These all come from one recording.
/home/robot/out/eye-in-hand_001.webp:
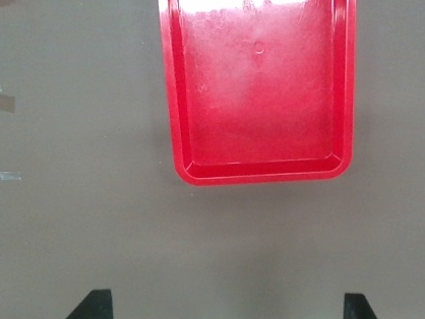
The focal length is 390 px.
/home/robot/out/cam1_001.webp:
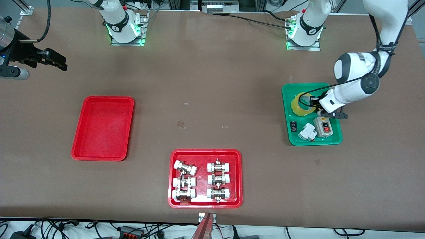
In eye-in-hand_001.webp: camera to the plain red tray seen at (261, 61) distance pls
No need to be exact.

56 cm

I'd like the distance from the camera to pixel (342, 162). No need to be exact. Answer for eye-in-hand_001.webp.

57 cm

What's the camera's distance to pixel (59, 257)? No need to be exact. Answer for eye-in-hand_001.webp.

67 cm

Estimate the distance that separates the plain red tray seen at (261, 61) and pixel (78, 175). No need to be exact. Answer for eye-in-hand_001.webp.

33 cm

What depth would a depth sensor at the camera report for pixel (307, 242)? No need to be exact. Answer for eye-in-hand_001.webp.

64 cm

